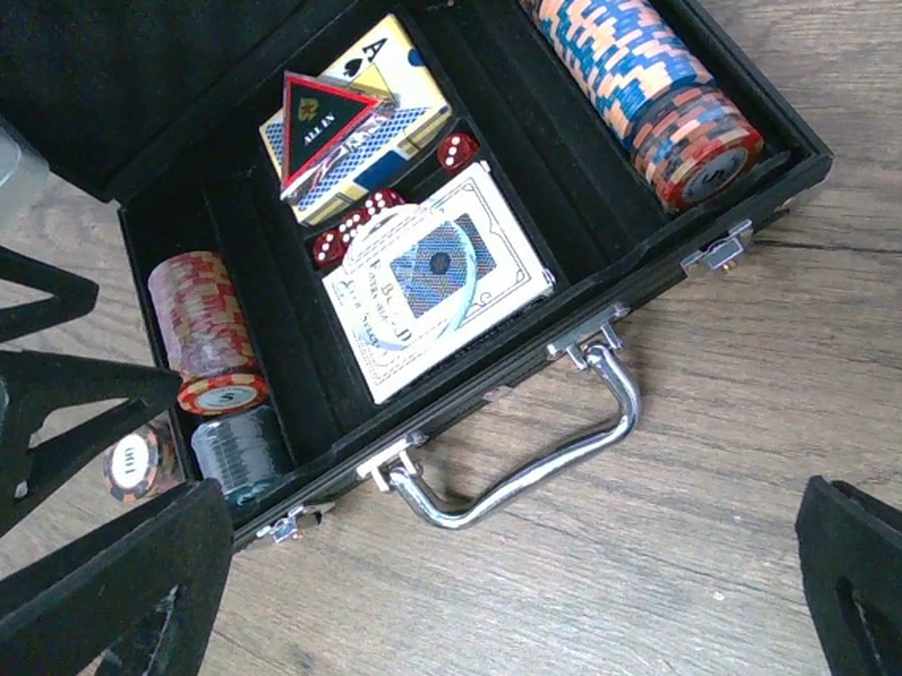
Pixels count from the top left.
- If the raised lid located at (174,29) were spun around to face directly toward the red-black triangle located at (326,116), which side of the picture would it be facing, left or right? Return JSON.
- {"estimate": "right"}
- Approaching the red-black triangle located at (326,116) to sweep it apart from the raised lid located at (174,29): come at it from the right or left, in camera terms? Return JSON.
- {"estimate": "left"}
